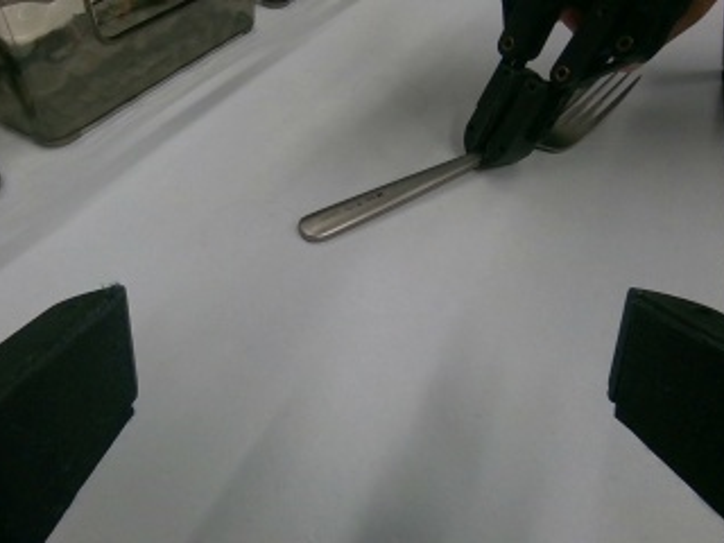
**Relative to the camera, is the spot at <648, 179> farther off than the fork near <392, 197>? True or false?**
True

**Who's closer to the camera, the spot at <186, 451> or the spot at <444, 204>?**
The spot at <186, 451>

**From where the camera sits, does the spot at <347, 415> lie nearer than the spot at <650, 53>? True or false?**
True

